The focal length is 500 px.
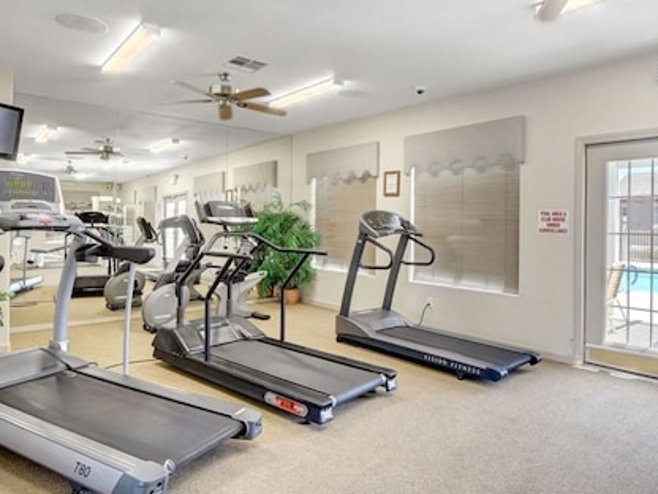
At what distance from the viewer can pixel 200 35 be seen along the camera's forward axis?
404 centimetres

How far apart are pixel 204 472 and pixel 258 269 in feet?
15.8

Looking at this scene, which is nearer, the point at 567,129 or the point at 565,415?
the point at 565,415

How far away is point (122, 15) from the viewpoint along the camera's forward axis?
3.70 m

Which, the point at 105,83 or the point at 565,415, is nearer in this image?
the point at 565,415

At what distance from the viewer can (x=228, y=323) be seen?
484 cm

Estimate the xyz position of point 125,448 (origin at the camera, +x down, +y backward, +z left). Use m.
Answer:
(1.00, -2.57, 1.00)

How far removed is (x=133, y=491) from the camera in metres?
2.22

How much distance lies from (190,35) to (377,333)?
3230mm

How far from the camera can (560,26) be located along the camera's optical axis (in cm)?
361

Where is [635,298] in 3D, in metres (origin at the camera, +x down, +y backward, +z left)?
(0.46, -4.29, -2.76)

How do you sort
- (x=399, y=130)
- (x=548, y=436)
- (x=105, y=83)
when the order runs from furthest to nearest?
(x=399, y=130) → (x=105, y=83) → (x=548, y=436)

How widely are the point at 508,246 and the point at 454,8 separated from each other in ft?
8.77

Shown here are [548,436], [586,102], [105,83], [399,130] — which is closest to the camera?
[548,436]

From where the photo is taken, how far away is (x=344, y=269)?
733 centimetres

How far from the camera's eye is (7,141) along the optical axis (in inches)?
186

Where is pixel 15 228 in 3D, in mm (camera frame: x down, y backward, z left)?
(-104, -2849, 1708)

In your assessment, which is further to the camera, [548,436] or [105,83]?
[105,83]

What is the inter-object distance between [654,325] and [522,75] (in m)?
2.64

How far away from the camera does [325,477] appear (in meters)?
2.64

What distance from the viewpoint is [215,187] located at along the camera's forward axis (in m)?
7.56

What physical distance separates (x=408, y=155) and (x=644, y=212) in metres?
2.81

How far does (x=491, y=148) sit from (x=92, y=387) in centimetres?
430
